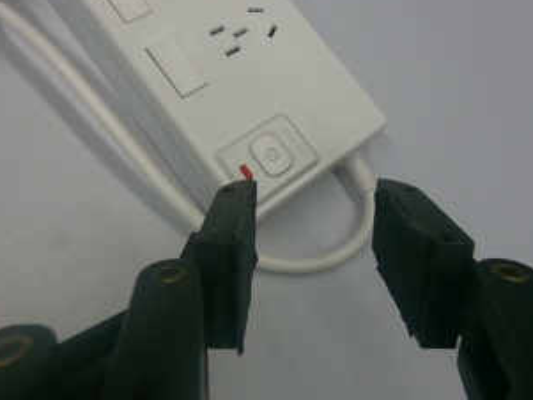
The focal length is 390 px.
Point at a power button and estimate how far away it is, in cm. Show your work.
Pixel: (273, 154)
Opposite edges: (258, 136), (284, 172)
Apparent size = √((284 - 258)² + (172 - 136)²) = 44 px
Physical size ≈ 1.9 cm
Depth = focal length × physical size / apparent size = 390 × 1.9 / 44 = 16.8 cm
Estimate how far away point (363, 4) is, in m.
0.234
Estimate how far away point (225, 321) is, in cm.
7.6
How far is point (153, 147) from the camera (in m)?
0.184
